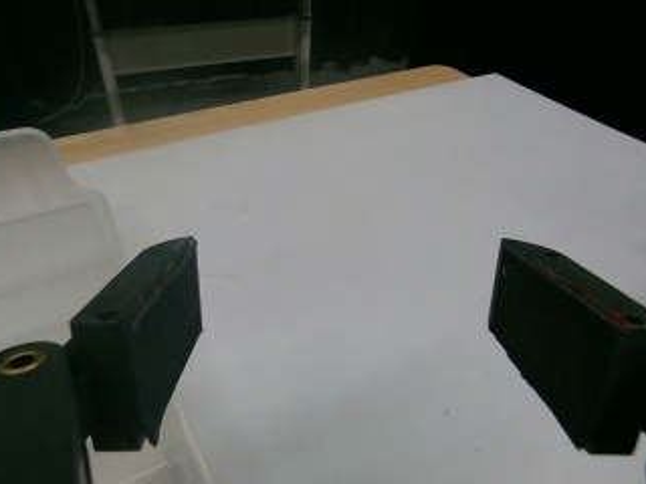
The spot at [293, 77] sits 1.882 m from the camera.
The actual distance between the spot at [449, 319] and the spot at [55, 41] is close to 1.636 m.
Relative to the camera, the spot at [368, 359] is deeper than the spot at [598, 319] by 0.177 m.
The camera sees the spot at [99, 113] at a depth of 1.592 m.
